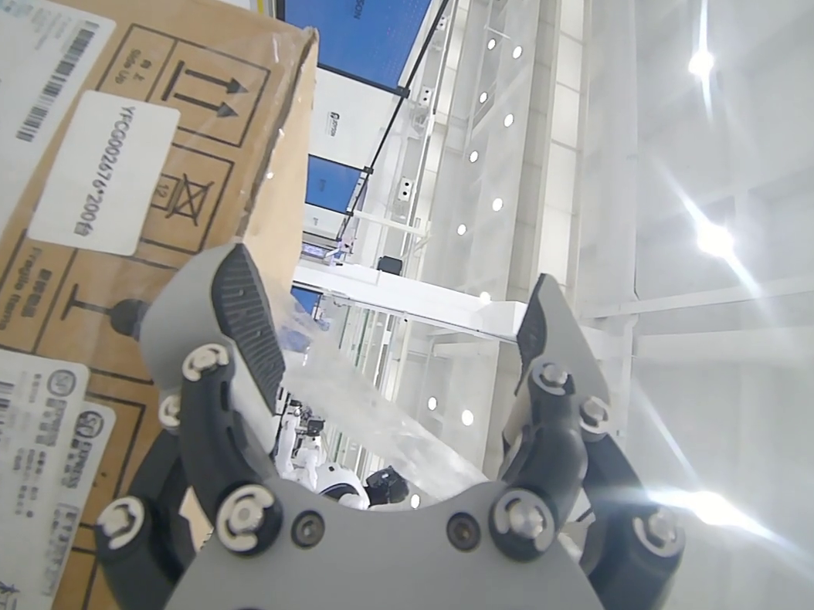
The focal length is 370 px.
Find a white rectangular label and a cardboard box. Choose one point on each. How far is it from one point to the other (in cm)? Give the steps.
White rectangular label: pixel (101, 184), depth ≈ 10.2 cm
Cardboard box: pixel (239, 73), depth ≈ 11.9 cm
Difference in the image plane ≈ 5.2 cm
Depth difference = 11.9 - 10.2 = 1.7 cm
Straight-line distance = √(difference in the image plane² + depth difference²) = √(5.2² + 1.7²) = 5.5 cm
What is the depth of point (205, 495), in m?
0.066
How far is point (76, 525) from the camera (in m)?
0.085
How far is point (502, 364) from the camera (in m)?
5.868
